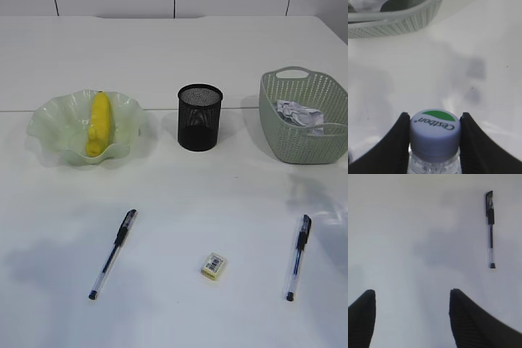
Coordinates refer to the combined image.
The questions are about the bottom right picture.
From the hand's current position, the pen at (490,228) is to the right.
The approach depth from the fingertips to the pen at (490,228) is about 229mm.
